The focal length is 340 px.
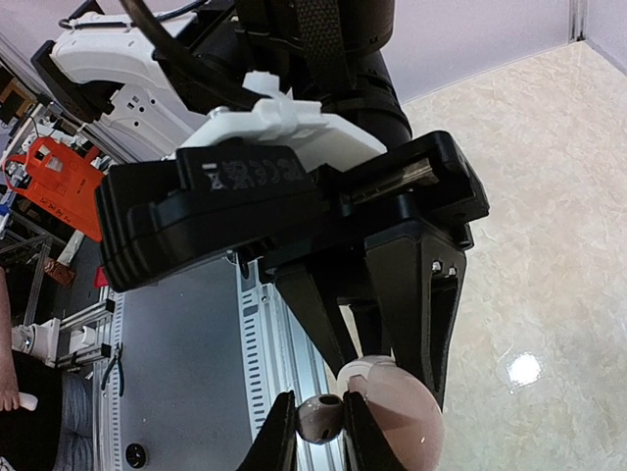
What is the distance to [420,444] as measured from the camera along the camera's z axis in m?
0.08

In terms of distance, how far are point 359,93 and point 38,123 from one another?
871 mm

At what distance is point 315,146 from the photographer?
101 millimetres

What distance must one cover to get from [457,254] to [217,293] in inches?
19.64

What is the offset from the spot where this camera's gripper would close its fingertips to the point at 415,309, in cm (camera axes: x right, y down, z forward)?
(3.2, -2.8, 1.1)

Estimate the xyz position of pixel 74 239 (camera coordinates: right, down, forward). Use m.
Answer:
(-2.457, 0.057, 2.819)

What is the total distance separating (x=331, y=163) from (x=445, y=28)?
0.57m

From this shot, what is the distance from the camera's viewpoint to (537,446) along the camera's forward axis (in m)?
0.26

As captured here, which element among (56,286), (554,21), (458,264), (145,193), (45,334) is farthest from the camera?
(56,286)

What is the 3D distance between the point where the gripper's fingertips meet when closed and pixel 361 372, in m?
0.02

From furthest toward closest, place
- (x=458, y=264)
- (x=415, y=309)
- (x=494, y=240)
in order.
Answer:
1. (x=494, y=240)
2. (x=458, y=264)
3. (x=415, y=309)

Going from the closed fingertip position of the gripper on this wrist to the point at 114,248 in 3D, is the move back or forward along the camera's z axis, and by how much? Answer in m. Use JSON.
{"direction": "back", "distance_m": 0.034}

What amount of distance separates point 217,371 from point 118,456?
0.33m

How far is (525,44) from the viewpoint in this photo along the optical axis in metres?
0.53

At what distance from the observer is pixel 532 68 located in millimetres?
497

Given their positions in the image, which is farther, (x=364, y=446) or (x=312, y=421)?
(x=312, y=421)

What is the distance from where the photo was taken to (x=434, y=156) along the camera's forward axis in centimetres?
10.7

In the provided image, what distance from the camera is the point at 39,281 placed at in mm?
2501

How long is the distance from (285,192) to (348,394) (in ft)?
0.19

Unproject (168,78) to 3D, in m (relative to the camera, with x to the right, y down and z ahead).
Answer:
(-0.099, -0.105, 0.195)

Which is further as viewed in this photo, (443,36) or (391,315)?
(443,36)

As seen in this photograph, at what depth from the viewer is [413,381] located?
0.297 ft

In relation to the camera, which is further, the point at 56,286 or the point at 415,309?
the point at 56,286

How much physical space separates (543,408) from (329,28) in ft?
1.35

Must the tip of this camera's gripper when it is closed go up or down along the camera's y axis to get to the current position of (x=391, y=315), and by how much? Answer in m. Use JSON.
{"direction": "up", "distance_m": 0.026}

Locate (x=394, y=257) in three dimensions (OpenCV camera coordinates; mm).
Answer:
(25, 7, 105)

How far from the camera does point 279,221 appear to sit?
0.255 ft
